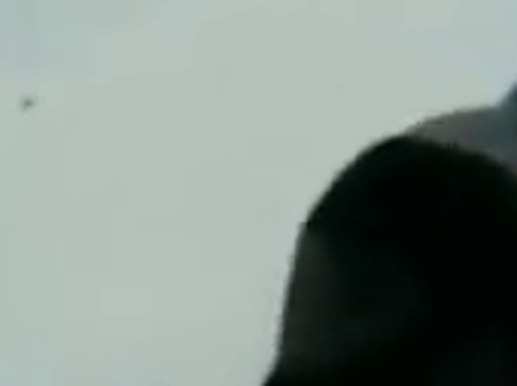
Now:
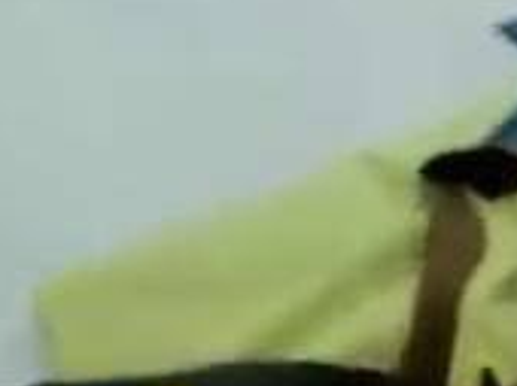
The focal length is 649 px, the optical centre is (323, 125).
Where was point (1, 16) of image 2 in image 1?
[8, 220]
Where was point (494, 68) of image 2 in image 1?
out of view
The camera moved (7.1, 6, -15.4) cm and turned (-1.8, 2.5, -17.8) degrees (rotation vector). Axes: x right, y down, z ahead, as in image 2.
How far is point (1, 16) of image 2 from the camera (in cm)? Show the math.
Match in image 1: (8, 220)
Lens distortion: too large to triangulate
Depth by eye ~ 38.5 cm
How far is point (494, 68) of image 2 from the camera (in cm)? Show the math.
Match in image 1: out of view, so can't triangulate
Depth by eye ~ 39.2 cm
